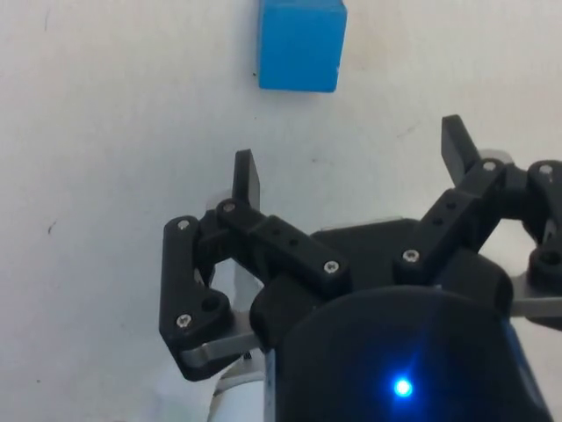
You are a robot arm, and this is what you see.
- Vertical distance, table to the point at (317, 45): 5.2 centimetres.
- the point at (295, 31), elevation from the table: 5.2 centimetres.
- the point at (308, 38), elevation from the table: 5.2 centimetres.
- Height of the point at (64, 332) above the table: 0.0 centimetres.
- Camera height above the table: 36.2 centimetres.
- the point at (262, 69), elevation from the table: 5.2 centimetres.
